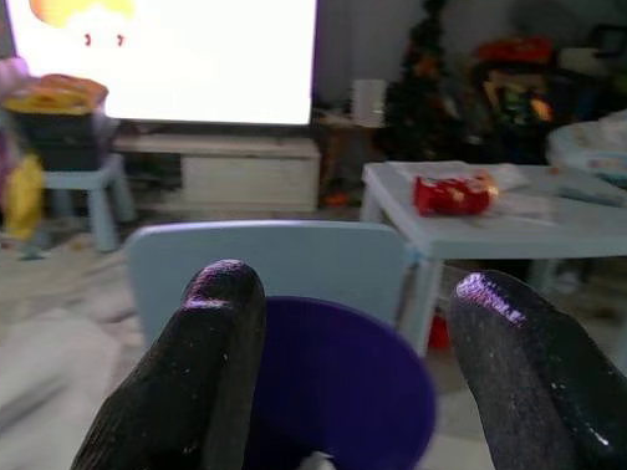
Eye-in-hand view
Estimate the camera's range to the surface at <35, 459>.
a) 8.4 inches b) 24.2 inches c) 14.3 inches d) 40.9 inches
d
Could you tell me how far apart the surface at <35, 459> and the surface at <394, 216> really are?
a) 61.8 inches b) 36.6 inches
b
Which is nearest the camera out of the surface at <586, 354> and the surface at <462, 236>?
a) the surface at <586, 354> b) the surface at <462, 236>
a
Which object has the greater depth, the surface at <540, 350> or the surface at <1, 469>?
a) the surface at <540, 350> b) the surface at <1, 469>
b
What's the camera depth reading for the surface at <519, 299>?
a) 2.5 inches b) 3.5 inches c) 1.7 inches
b
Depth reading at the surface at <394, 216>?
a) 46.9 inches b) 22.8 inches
a
